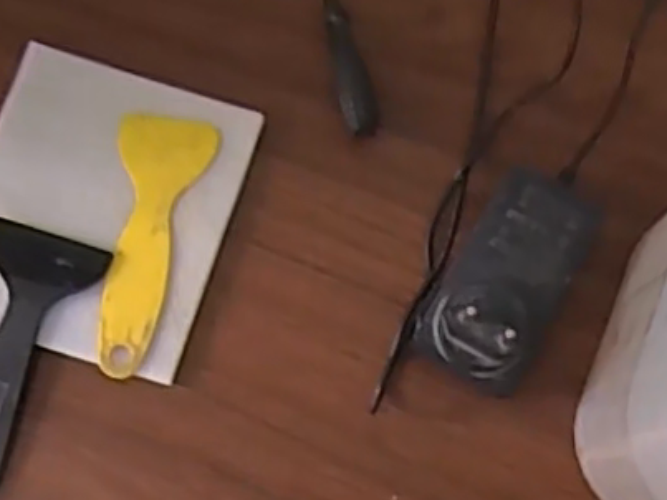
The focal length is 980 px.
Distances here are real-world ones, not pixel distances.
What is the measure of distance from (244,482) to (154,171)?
15.2 centimetres

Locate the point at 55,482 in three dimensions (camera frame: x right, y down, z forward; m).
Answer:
(-0.127, 0.106, 0.453)

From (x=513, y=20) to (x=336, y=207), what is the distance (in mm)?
129

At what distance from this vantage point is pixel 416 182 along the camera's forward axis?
477 millimetres

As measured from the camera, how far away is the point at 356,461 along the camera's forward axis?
0.452m

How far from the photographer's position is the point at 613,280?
0.466 meters

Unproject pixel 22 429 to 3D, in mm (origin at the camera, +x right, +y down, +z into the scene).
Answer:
(-142, 82, 456)

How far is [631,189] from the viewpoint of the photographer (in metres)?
0.477

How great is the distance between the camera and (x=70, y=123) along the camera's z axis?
1.559 feet

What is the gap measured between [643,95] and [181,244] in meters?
0.239

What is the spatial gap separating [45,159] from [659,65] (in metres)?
0.302

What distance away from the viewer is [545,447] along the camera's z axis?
0.452 meters

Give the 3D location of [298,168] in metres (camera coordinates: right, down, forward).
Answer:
(-0.017, -0.040, 0.479)

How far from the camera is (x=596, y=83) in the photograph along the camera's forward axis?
0.476 metres

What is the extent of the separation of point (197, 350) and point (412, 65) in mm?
175

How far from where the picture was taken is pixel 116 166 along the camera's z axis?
1.554 feet

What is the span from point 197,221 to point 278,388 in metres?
0.088

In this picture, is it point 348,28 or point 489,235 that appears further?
point 348,28

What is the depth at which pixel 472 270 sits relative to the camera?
0.440 meters
